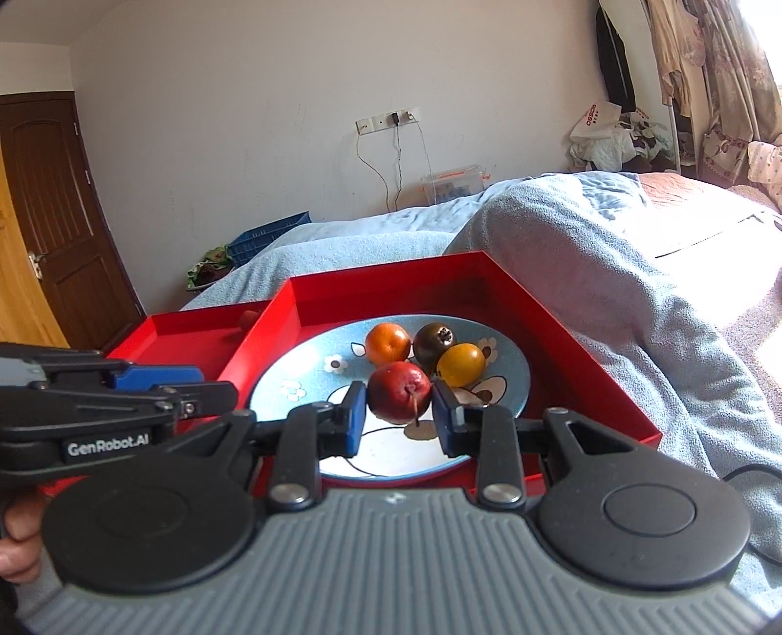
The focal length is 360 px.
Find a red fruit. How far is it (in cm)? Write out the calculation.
Pixel: (397, 389)
Opposite edges: (397, 424), (400, 362)
Size in the image = √((400 − 397)² + (424 − 362)²) = 62 px
Actual size ≈ 2.4 cm
Depth = focal length × actual size / size in the image = 360 × 2.4 / 62 = 13.9 cm
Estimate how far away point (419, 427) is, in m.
0.241
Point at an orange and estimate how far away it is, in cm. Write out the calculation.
Pixel: (386, 345)
Opposite edges: (365, 347), (409, 338)
Size in the image = √((409 − 365)² + (347 − 338)²) = 45 px
Actual size ≈ 3.9 cm
Depth = focal length × actual size / size in the image = 360 × 3.9 / 45 = 31.2 cm
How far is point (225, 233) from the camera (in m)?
2.078
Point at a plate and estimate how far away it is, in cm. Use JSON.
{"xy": [316, 371], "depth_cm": 31.6}
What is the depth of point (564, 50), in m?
1.667
